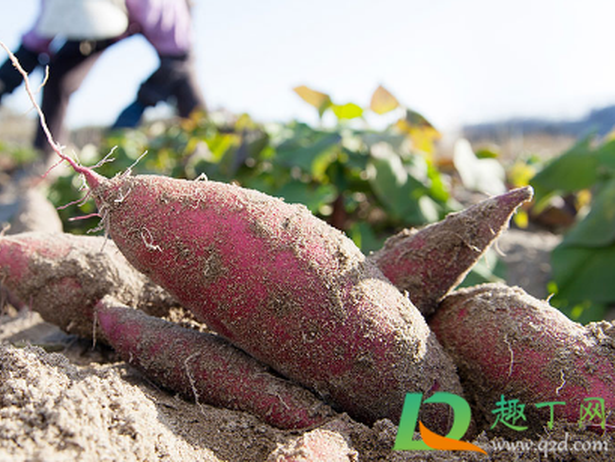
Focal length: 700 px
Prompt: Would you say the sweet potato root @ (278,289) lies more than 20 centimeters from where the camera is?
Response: yes

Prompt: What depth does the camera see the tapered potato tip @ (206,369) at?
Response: approx. 32.2 centimeters

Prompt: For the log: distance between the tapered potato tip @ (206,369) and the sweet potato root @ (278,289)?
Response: approx. 5.6 centimeters

